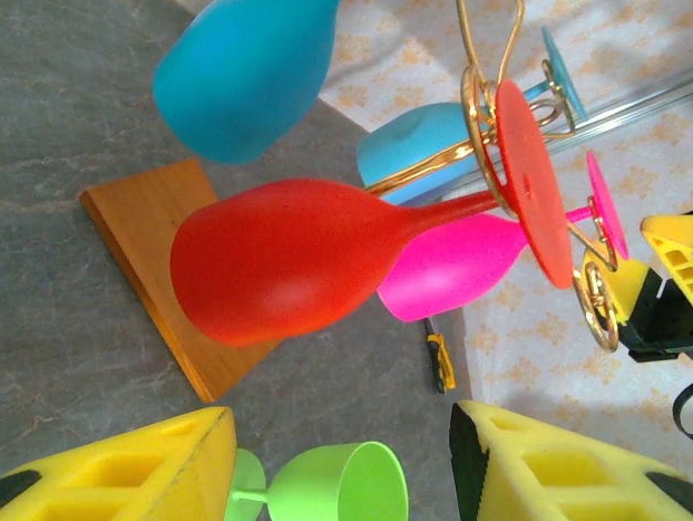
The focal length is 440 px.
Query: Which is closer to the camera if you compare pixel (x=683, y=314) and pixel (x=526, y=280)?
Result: Pixel (x=683, y=314)
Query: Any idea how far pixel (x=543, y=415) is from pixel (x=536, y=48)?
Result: 0.591 m
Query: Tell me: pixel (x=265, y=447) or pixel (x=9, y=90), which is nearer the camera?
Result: Pixel (x=9, y=90)
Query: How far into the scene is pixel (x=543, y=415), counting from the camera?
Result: 0.759 m
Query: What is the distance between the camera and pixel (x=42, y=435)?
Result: 0.304 m
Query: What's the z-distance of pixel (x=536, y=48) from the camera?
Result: 0.634 m
